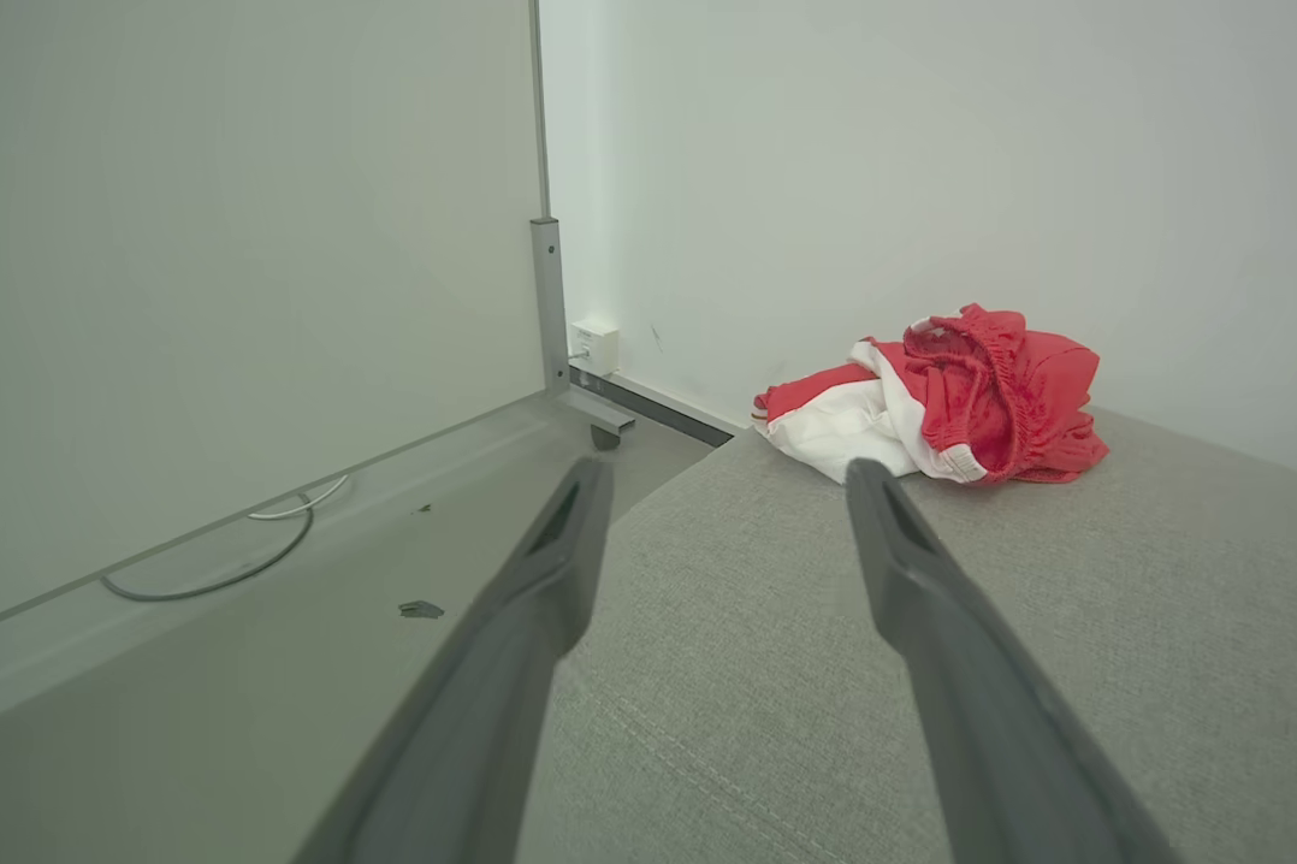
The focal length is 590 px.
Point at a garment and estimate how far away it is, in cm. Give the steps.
Position in the image: (955, 401)
Opposite edges: (763, 394), (1087, 394)
Span in the image = 1087 - 763 = 324 px
Real span: about 21.9 cm
Distance from the camera = focal length * real span / span in the image = 590 * 21.9 / 324 = 39.9 cm
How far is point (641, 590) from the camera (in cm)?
32.1
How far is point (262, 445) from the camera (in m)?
0.723
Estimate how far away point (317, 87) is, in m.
0.641
